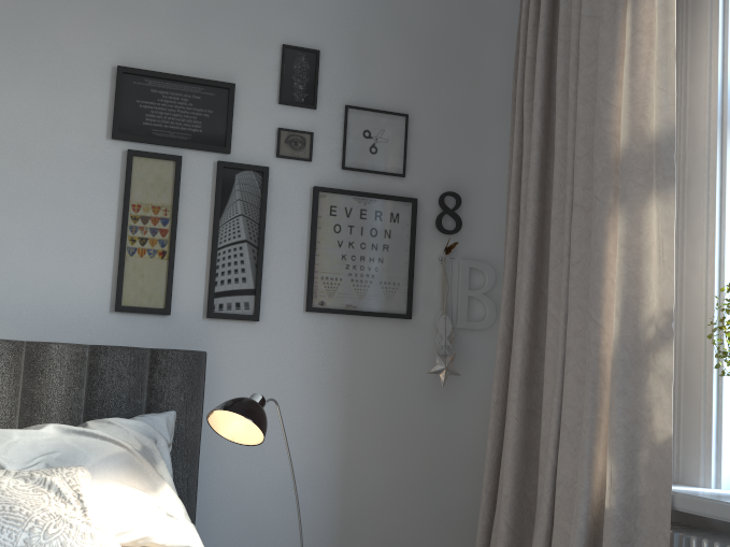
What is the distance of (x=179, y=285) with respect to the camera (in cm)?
301

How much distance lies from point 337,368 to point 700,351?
3.91 feet

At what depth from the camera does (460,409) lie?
10.7 ft

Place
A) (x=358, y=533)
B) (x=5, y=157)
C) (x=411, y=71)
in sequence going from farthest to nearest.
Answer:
(x=411, y=71) > (x=358, y=533) > (x=5, y=157)

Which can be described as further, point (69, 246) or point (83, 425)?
point (69, 246)

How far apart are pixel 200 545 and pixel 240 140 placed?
1.30 metres

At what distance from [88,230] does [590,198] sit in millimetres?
1501

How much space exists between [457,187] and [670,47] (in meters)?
1.10

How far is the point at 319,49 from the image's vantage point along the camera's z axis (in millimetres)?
3225

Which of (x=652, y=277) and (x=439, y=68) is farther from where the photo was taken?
(x=439, y=68)

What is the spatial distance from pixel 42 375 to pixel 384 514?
117 cm

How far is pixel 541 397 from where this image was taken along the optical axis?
2823mm

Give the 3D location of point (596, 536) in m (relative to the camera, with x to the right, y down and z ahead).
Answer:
(0.60, 0.68, 2.43)

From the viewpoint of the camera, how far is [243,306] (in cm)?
305

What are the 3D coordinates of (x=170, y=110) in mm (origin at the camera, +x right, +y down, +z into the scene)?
(-611, -514, 3043)

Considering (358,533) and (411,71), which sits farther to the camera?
(411,71)

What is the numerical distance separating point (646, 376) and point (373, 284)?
1.11 metres

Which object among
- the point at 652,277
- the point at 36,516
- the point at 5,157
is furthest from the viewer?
the point at 5,157

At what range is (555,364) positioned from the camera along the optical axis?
2.71 meters

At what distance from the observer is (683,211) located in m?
2.58

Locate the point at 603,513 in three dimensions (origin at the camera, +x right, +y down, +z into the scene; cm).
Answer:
(62, 62, 244)

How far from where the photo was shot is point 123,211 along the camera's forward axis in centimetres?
296

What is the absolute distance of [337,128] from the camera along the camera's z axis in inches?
127
